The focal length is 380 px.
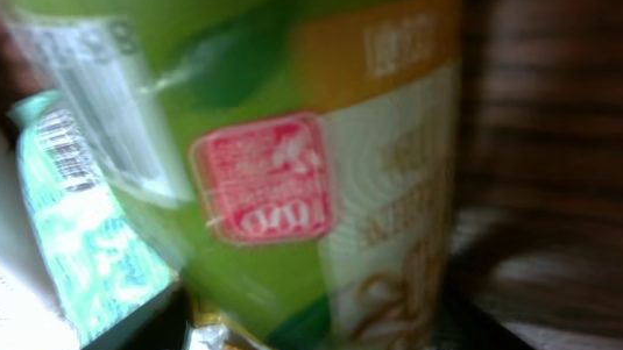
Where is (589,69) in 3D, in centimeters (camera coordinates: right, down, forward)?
(4.9, -1.9, 6.5)

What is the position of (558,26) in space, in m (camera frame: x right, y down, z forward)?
(0.043, -0.026, 0.065)

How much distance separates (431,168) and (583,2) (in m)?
0.037

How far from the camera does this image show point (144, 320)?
0.073 metres

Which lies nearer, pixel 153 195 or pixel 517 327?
pixel 153 195

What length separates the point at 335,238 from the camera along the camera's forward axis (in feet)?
0.213

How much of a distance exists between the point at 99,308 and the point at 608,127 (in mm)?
135

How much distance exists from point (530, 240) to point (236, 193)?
0.065 m

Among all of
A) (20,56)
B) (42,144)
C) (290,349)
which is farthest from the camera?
(20,56)

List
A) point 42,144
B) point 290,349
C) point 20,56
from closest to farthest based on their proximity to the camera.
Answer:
point 290,349 < point 42,144 < point 20,56

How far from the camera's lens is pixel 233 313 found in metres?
0.077

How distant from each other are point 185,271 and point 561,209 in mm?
78

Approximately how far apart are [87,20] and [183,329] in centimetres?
7.0

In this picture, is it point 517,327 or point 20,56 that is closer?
point 517,327

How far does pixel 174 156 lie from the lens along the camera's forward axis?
60 millimetres

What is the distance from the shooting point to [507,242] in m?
0.086

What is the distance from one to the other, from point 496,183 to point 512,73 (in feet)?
0.077

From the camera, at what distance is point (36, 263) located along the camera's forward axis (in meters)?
0.145

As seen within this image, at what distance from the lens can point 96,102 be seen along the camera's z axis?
6.1 centimetres

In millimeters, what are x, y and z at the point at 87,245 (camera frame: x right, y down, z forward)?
(-65, 21, 109)

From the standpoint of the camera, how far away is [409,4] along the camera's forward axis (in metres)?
0.054

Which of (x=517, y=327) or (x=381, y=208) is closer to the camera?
(x=381, y=208)

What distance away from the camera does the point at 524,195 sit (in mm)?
80
